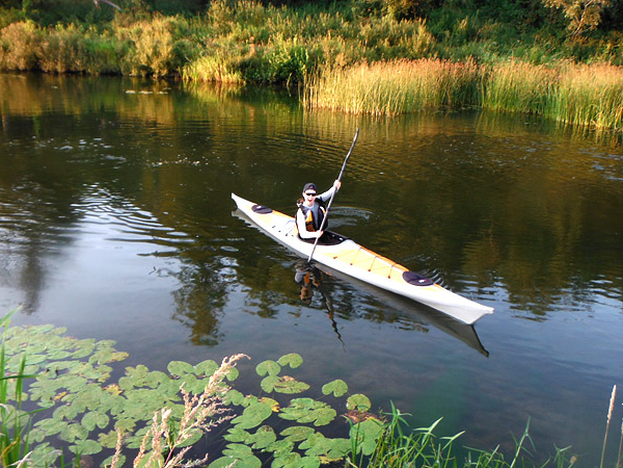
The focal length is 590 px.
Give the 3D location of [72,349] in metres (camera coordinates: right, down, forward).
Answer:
(-1.81, 0.88, 4.61)

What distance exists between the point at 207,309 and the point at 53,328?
4.10 ft

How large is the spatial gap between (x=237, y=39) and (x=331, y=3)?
338 inches

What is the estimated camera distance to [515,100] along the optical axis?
16778 mm

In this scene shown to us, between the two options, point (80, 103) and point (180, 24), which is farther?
point (180, 24)

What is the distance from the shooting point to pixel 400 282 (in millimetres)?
5588

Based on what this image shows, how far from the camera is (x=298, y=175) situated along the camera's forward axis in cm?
1006

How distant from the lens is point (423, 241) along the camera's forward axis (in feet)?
23.4

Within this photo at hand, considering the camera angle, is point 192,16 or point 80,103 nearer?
point 80,103

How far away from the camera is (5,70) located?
25.3 m

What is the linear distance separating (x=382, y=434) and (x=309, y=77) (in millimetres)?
19669

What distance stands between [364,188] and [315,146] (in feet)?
10.1

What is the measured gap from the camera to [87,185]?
9.13 meters

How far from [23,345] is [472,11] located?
2648 centimetres

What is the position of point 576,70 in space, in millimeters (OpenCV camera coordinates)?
(7292, -4498, 15731)

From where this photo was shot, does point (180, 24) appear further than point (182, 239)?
Yes

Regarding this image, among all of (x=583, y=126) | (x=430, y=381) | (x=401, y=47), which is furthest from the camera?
(x=401, y=47)

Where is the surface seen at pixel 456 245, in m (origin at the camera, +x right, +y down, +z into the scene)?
(1.75, 0.14, 7.01)

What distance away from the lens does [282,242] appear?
722 cm

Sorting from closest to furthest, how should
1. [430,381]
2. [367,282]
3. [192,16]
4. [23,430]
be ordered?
[23,430] → [430,381] → [367,282] → [192,16]

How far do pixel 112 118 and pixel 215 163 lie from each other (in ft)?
17.6

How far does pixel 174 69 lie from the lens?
24.2 m

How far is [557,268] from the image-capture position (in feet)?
20.9
